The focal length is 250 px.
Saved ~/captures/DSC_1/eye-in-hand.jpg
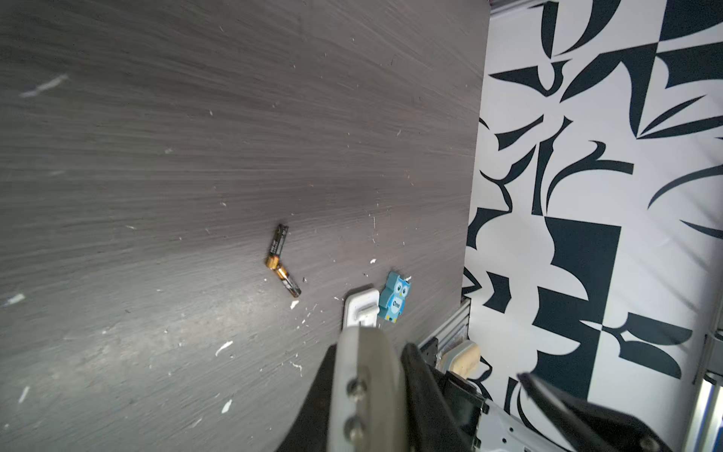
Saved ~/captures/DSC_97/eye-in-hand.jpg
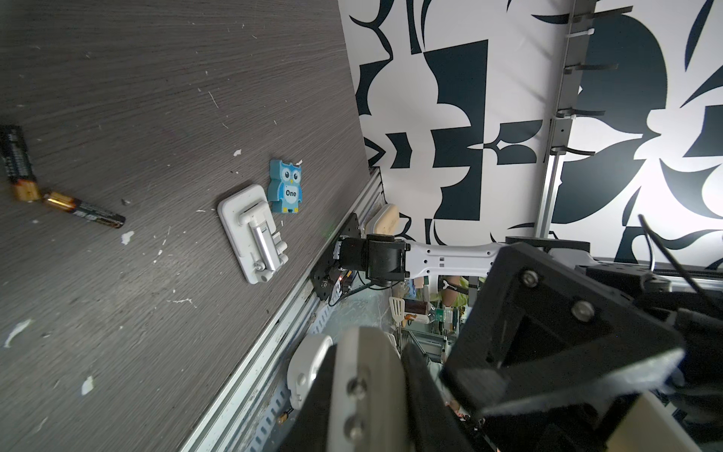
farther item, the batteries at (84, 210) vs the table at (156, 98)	table
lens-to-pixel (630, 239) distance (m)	0.63
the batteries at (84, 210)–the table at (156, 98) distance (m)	0.11
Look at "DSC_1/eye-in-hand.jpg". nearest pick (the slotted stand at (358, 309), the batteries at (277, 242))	batteries
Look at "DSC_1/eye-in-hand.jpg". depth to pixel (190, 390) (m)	0.22
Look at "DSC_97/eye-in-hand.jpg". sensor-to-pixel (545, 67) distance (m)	0.52
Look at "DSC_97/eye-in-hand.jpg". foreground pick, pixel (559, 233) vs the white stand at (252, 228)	white stand at (252, 228)
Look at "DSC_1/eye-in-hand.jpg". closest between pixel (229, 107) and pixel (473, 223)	pixel (229, 107)
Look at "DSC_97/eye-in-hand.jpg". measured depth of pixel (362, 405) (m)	0.06
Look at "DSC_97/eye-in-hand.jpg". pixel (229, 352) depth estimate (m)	0.30
